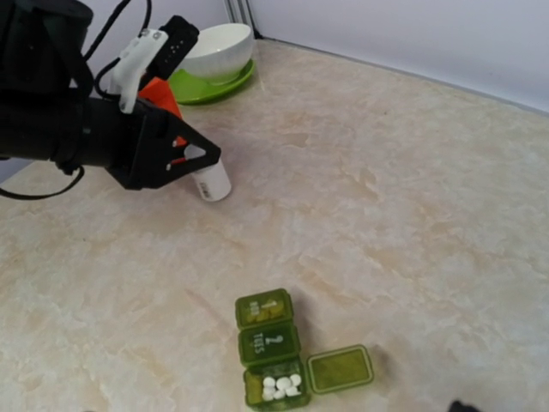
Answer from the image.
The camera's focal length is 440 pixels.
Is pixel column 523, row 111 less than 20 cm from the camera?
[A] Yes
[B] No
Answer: B
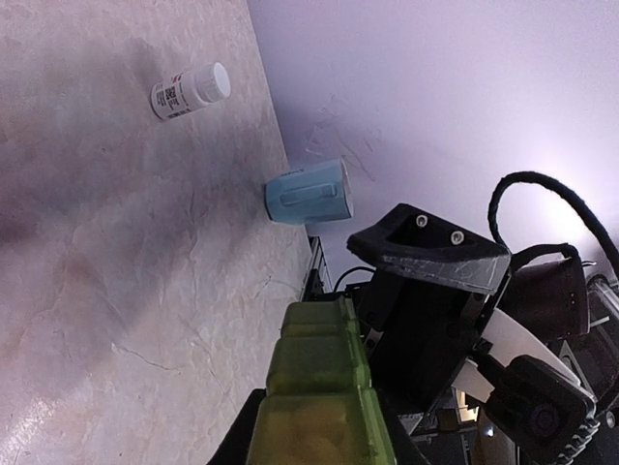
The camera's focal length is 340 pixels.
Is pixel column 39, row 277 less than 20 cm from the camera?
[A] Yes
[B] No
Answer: A
